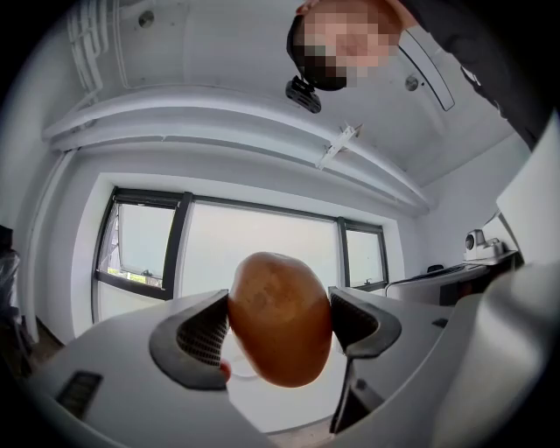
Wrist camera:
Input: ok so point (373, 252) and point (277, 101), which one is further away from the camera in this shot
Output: point (373, 252)
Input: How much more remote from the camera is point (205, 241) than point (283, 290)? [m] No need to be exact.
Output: about 0.96 m
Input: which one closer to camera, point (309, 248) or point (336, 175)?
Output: point (336, 175)
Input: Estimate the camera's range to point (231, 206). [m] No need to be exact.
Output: about 1.17 m
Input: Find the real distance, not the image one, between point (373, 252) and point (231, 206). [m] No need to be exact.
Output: about 1.89 m
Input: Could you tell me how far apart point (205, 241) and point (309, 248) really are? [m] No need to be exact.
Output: about 1.00 m
